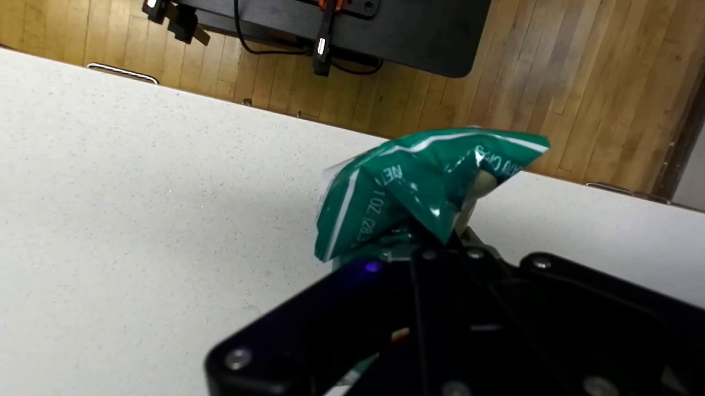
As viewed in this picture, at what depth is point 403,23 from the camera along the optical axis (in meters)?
0.518

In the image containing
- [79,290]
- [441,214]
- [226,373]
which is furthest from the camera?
[79,290]

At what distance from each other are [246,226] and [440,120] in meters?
0.960

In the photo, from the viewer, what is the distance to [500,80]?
1.360 metres

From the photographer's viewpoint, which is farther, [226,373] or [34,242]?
[34,242]

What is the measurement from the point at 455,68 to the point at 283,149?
254mm

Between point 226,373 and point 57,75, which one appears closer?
point 226,373

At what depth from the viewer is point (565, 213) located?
0.613 meters

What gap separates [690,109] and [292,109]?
1400 mm

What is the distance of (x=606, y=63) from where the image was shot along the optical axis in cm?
139.1

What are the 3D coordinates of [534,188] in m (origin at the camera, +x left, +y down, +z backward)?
(-0.264, -0.016, -0.598)

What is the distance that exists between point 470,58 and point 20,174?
594 millimetres

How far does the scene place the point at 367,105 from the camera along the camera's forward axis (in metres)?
1.320

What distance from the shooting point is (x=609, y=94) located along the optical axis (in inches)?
55.63

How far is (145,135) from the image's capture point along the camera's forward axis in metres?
0.516

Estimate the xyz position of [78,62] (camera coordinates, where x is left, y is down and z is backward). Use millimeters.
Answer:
(838, -414, -1222)

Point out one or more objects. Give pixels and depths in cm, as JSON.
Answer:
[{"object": "packet", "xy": [402, 187], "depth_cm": 13.5}]

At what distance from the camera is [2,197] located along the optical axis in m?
0.512
